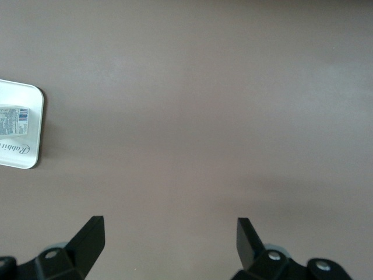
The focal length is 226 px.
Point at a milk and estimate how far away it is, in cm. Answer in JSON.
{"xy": [12, 120], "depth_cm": 54.5}
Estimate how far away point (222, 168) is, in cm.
59.2
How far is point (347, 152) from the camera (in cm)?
57.8
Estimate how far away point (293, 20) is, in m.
0.541
